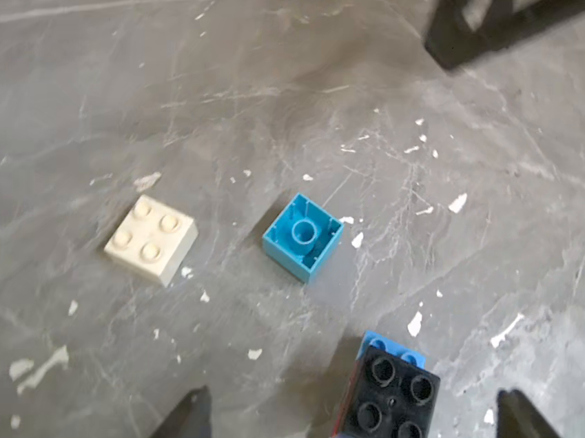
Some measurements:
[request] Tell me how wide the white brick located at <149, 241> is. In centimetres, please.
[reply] 3.6
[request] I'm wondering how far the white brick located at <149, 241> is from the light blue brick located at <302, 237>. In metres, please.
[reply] 0.078
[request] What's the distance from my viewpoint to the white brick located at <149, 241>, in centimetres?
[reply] 23.3
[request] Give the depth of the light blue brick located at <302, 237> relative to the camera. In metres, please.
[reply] 0.253
